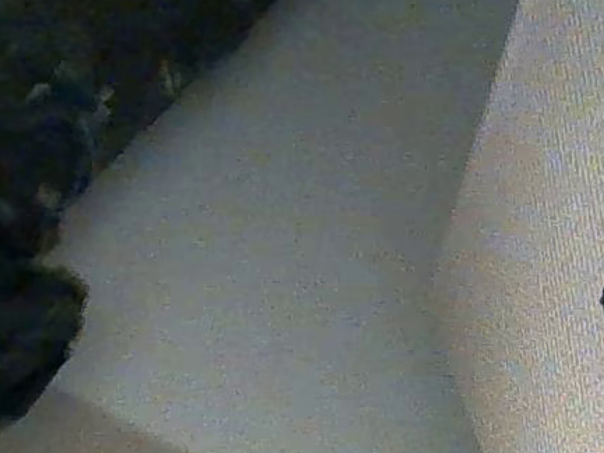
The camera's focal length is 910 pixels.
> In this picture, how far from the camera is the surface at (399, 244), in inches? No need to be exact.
13 inches
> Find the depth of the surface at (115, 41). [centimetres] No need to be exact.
31 centimetres
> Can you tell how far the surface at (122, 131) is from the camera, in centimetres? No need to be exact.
31 centimetres
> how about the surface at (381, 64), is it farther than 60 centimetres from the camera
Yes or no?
No
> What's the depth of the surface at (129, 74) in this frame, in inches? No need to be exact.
12 inches
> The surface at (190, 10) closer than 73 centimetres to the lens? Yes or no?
Yes
